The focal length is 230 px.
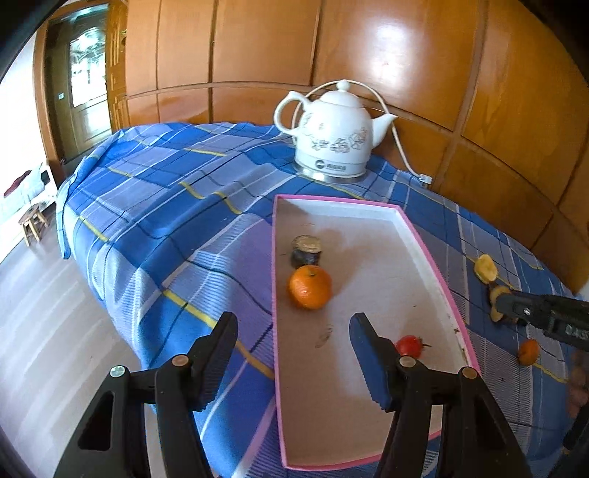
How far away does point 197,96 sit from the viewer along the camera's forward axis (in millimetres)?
629

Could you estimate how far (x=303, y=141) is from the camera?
1.248 feet

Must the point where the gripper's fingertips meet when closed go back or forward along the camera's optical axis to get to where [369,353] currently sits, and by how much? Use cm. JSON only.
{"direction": "back", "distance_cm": 5.0}

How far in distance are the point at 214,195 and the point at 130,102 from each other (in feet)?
3.927

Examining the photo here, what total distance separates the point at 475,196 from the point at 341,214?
0.423 m

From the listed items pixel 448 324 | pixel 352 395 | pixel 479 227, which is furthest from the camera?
pixel 479 227

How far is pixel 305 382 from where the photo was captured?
162 millimetres

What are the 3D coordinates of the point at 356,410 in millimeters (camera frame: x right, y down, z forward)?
(51, 124, 146)

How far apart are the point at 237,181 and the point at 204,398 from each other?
1.108 ft

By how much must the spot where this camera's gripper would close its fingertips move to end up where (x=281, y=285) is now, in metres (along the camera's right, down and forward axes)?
(-0.011, -0.006, 0.094)

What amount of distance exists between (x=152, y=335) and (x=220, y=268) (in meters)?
0.098

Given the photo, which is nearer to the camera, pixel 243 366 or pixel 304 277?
pixel 243 366

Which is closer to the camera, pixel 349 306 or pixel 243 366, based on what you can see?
pixel 243 366

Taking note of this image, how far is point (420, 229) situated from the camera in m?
0.331

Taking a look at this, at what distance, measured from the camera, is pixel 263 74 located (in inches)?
19.40

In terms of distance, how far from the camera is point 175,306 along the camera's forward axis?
19.9 centimetres

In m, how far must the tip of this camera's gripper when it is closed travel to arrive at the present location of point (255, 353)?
0.069

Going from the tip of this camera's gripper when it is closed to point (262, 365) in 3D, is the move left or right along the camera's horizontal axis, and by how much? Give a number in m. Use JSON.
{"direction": "left", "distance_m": 0.025}

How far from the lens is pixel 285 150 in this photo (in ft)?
1.561

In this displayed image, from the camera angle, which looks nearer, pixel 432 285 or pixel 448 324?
pixel 448 324

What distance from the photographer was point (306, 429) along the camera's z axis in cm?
13.4

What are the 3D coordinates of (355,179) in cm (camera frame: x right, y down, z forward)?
(12.2, -14.9, 41.1)

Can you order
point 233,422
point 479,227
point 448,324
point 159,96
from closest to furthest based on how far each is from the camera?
point 233,422
point 448,324
point 479,227
point 159,96

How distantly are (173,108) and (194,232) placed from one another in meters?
0.836

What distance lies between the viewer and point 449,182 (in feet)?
1.476

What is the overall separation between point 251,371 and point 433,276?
220 mm

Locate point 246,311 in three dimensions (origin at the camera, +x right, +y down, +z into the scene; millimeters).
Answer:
(-41, 49, 192)
